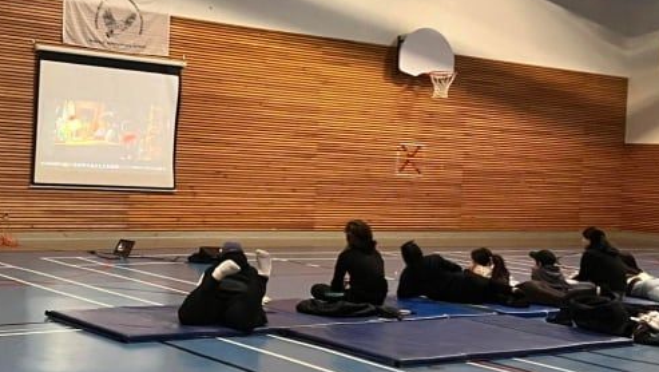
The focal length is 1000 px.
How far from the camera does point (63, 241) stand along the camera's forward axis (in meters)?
17.7

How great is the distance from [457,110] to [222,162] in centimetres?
639

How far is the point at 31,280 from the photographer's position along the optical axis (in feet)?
42.9

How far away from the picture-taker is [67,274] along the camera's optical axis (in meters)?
13.9

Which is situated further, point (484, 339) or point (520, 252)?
point (520, 252)

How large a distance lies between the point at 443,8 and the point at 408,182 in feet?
13.3

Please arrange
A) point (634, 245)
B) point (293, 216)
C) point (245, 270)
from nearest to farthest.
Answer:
point (245, 270) < point (293, 216) < point (634, 245)

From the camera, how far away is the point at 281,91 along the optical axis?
20.6 metres

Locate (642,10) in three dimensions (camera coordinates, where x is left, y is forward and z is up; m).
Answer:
(-8.27, 26.58, 4.65)

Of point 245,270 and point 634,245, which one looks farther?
point 634,245

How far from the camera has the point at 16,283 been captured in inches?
503

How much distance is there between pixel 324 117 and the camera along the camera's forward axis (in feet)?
69.8

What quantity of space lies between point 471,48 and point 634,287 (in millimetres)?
10794

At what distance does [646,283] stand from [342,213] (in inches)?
361

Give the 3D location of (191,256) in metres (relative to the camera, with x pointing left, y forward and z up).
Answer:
(2.30, 16.72, -1.17)

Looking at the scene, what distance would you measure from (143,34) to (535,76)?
1049 centimetres

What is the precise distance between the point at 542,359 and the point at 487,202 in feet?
49.7

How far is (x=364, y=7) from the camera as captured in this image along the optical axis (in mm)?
21631

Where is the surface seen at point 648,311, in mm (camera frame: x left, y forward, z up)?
(-3649, 11505, -1428)

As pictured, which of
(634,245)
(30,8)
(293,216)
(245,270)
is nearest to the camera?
(245,270)

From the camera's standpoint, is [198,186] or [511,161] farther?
[511,161]

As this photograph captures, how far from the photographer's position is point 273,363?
27.5ft

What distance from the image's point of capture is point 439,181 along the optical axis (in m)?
23.4
